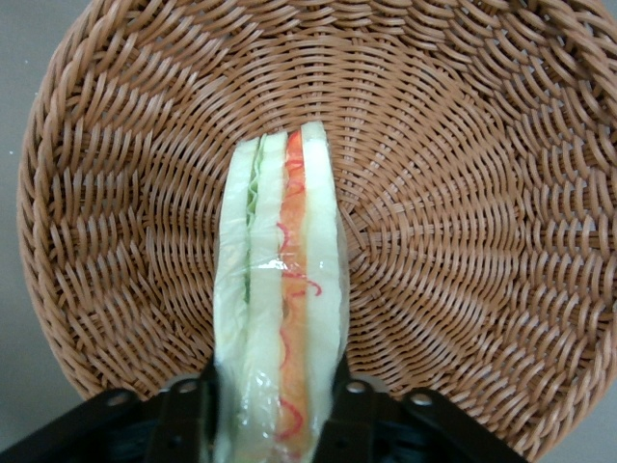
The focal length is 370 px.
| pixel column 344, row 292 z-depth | 0.143 metres |
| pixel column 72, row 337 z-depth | 0.187 metres |
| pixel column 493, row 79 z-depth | 0.183 metres |
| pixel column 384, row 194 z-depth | 0.205 metres |
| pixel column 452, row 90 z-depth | 0.193 metres |
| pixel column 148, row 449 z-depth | 0.084 metres |
